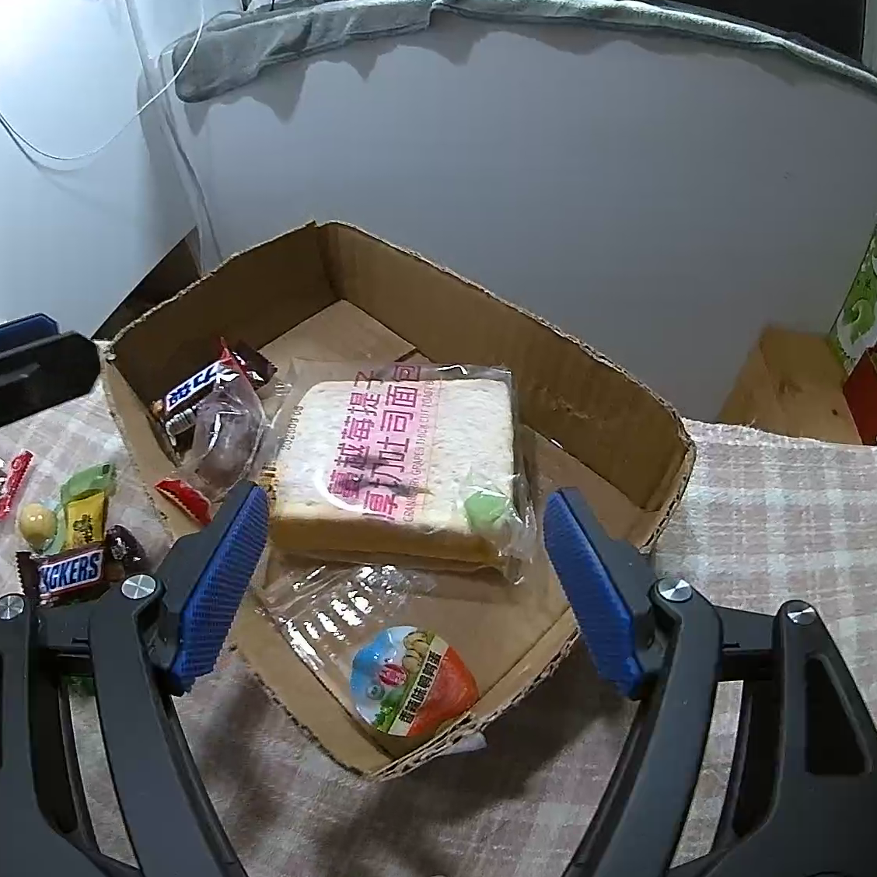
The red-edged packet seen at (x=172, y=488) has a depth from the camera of 18 centimetres.
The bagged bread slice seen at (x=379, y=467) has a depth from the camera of 19 centimetres.
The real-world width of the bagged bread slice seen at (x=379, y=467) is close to 10 centimetres.
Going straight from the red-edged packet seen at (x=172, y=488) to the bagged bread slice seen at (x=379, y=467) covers 9 centimetres.
